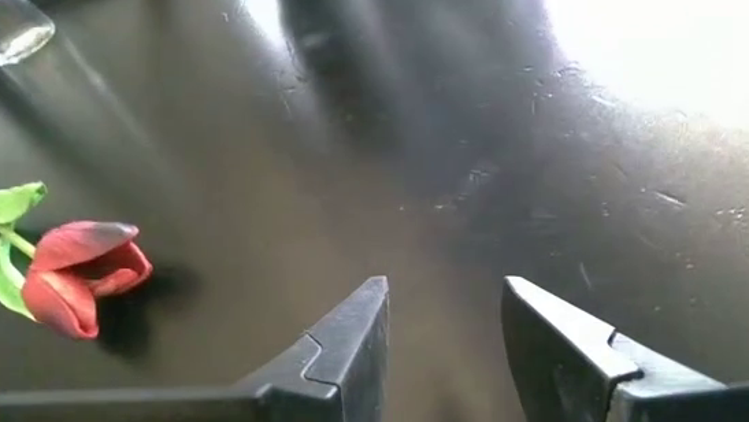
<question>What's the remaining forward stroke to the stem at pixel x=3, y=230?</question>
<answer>Close to 10.7 cm.</answer>
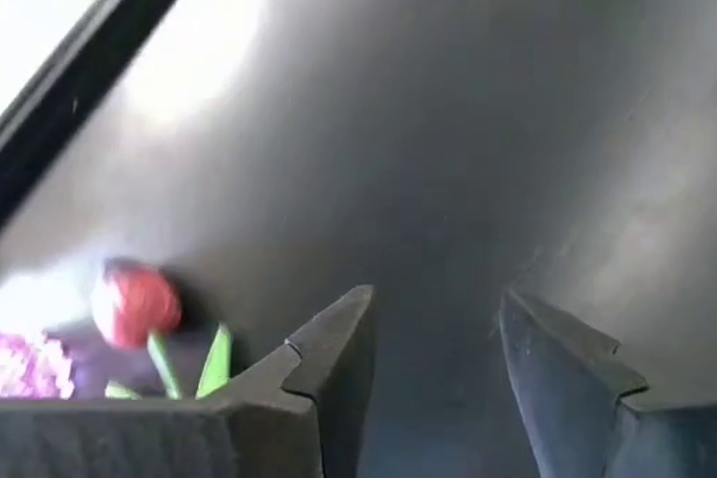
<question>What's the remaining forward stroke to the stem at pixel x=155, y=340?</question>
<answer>Close to 8.4 cm.</answer>
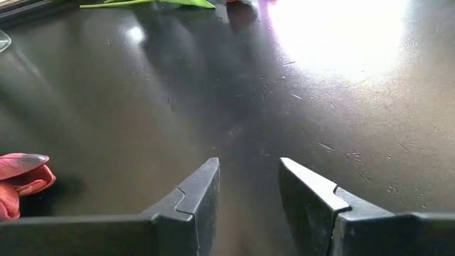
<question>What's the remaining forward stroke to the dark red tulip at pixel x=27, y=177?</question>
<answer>Close to 5.2 cm.</answer>
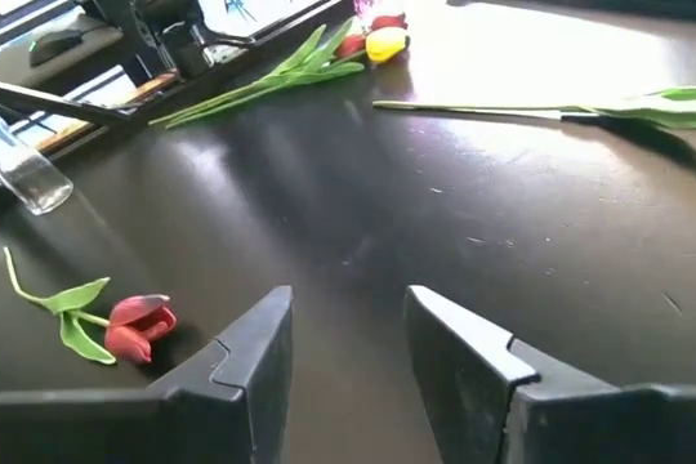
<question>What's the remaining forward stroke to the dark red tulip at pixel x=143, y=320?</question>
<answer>Close to 15.4 cm.</answer>
